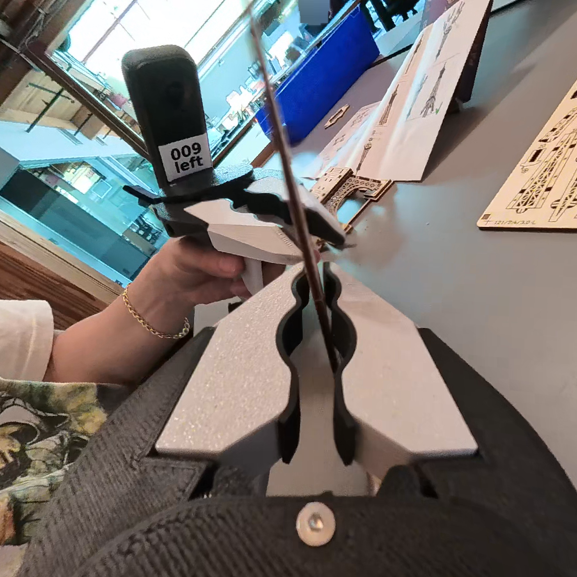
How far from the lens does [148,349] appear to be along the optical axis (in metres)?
0.377

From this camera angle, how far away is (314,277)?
0.397 feet

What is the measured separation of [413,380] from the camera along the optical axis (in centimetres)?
7.5

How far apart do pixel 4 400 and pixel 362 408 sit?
1.110ft

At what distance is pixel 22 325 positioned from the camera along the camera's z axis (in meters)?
0.363

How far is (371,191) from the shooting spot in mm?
323

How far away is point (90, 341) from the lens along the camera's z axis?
1.222 ft

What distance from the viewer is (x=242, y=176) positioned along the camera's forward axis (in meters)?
0.245

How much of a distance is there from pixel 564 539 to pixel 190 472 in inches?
2.45

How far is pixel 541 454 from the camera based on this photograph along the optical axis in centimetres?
5.8

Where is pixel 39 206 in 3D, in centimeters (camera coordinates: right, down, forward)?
(-348.1, -115.7, 504.8)

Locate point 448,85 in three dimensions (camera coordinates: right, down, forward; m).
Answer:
(0.135, -0.170, 0.267)

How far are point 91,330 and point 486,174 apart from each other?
0.401 metres

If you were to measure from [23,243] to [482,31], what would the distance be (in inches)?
43.44

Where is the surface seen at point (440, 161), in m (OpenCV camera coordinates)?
(0.132, -0.109, 0.274)

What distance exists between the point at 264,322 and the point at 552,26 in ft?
1.273

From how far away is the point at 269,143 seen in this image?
97.1 cm
